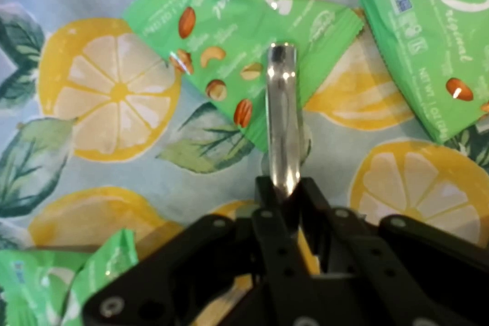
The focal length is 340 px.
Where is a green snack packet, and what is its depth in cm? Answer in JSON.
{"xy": [34, 274], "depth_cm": 14.5}
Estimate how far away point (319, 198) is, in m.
0.14
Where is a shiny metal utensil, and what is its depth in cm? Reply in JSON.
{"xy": [285, 128], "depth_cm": 16.1}
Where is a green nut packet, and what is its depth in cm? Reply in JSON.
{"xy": [211, 33], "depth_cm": 16.7}
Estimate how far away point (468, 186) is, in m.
0.18
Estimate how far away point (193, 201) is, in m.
0.18
